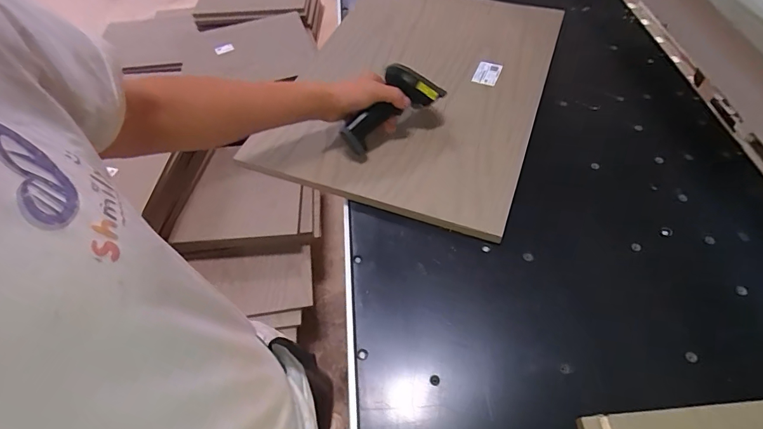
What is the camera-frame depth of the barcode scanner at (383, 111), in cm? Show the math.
Opposite edges: (343, 140), (425, 77)
Real span across the line of sight ≈ 15.1 cm
Span in the image = sqrt((425 - 343)^2 + (140 - 77)^2) = 103 px
Focal length ≈ 420 px
Distance = focal length * real span / span in the image = 420 * 15.1 / 103 = 61.6 cm
